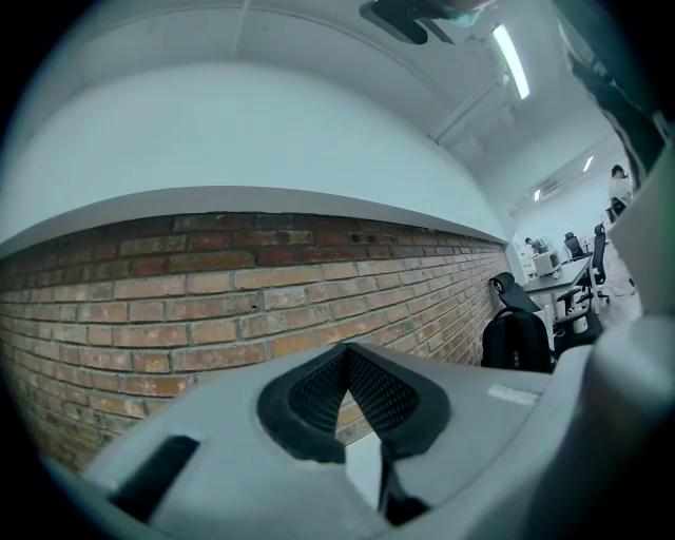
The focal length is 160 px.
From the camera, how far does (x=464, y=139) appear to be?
174.9cm

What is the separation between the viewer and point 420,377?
0.057 m

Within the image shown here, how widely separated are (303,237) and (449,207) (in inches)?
33.53

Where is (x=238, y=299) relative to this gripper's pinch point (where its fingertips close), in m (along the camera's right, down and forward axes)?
(-0.256, 0.021, 0.233)

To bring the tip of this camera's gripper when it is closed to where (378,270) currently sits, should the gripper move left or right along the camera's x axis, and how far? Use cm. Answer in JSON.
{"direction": "right", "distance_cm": 12.3}

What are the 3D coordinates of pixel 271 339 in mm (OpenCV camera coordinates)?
(-168, 171, 347)

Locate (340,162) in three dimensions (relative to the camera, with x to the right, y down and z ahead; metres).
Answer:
(-0.005, -0.339, 0.458)

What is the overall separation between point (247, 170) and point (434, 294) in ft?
2.672

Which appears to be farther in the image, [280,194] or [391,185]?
[391,185]

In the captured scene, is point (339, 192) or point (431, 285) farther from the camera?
point (431, 285)

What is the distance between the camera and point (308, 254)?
1.516ft

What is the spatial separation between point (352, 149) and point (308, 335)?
659mm

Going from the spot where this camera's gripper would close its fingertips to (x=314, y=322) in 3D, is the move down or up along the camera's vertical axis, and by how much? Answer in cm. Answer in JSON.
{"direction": "down", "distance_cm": 9.0}

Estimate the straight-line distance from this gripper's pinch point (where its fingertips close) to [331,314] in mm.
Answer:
334

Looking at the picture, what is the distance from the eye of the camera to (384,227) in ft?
2.148

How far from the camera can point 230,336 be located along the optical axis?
12.06 inches

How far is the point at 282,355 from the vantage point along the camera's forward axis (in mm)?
341

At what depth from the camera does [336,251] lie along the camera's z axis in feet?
1.671

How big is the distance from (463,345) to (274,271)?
0.942m

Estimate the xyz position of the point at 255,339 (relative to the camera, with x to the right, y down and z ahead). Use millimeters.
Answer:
(-202, 167, 331)

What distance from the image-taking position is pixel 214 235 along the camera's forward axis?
0.357 metres

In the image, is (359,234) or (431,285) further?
(431,285)

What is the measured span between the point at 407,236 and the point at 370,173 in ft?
1.121

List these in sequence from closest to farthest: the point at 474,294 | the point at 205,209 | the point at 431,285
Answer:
the point at 205,209
the point at 431,285
the point at 474,294

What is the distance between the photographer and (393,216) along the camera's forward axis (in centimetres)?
57.7

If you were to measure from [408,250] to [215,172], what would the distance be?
723mm

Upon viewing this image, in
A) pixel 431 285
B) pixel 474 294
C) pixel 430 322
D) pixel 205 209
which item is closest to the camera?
pixel 205 209
